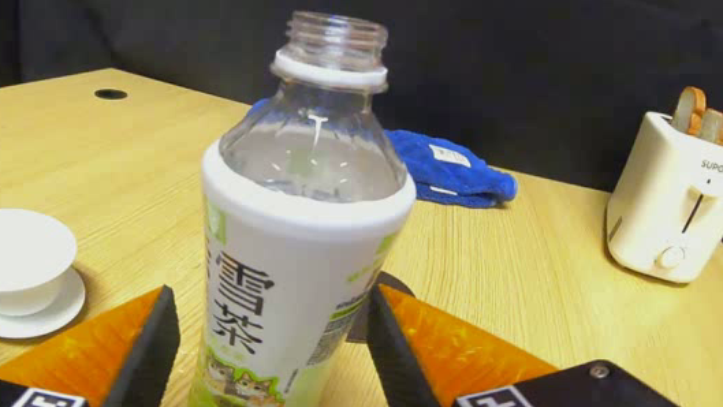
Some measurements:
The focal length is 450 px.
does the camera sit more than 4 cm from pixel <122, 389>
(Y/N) Y
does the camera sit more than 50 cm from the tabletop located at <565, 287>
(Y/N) N
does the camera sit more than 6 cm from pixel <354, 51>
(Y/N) Y
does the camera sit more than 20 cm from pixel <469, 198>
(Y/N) Y
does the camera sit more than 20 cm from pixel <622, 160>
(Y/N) Y
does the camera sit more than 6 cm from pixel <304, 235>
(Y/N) Y
